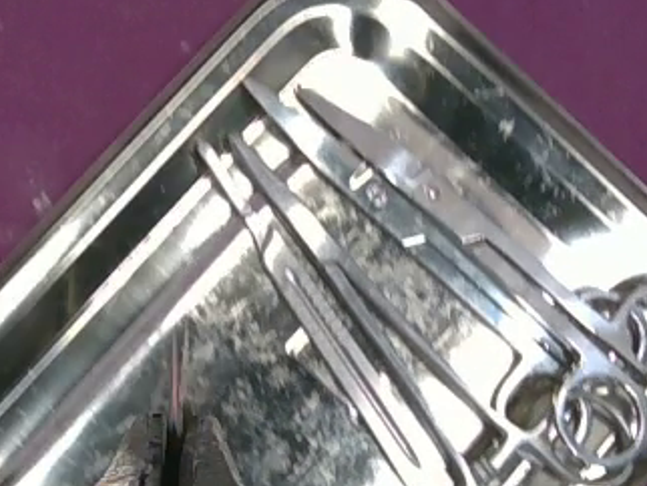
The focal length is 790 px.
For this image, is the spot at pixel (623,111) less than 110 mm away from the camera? no
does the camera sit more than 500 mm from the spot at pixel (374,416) no
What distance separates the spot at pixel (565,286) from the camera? 228 mm
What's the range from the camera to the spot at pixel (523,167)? 231 mm
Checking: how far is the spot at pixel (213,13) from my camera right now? 220 mm
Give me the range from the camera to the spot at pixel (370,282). 216 mm
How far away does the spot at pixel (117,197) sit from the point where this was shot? 207 mm
